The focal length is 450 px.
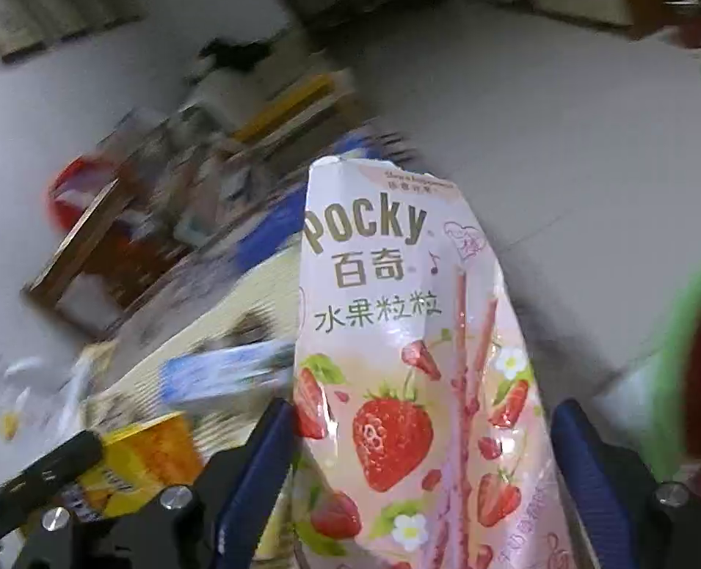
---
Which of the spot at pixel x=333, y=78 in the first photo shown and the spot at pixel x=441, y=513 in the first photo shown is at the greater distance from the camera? The spot at pixel x=333, y=78 in the first photo shown.
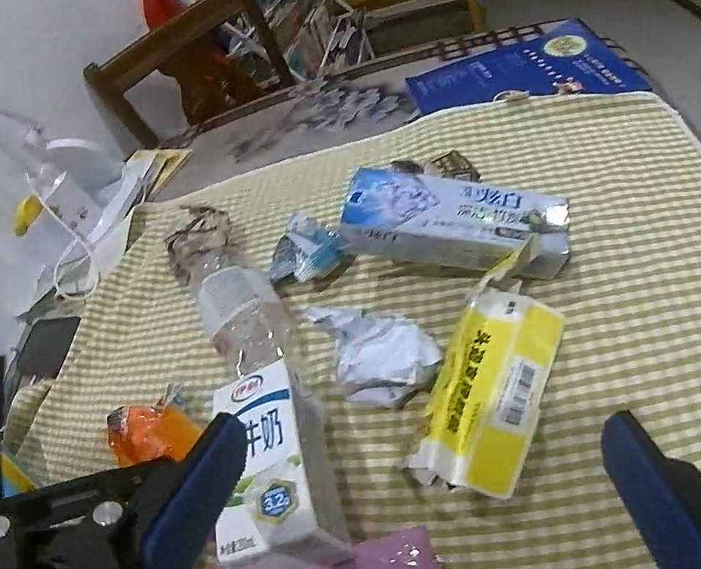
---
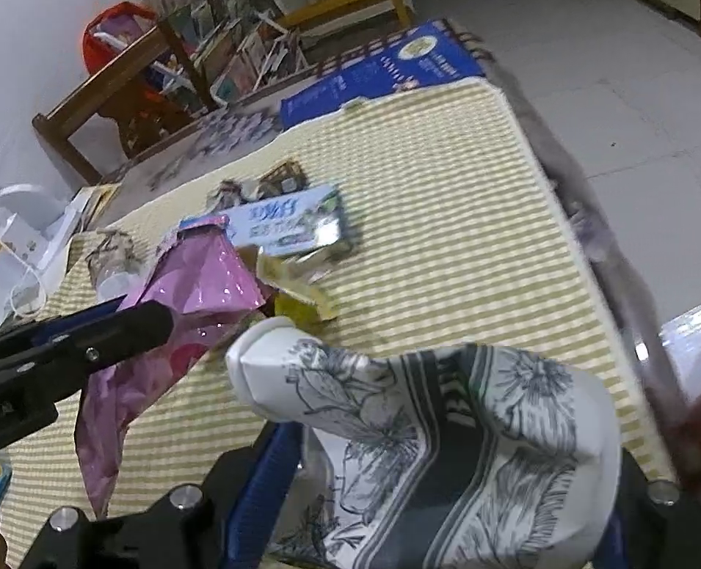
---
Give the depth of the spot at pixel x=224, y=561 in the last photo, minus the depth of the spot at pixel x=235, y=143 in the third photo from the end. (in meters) -1.967 m.
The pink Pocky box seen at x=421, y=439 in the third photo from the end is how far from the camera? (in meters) 0.105 m.
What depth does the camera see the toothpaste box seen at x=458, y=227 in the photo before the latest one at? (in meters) 0.273 m.
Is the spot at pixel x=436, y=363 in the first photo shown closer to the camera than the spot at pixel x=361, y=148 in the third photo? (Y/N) Y.
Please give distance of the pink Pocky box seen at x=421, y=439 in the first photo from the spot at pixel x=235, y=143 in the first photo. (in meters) 2.133 m.
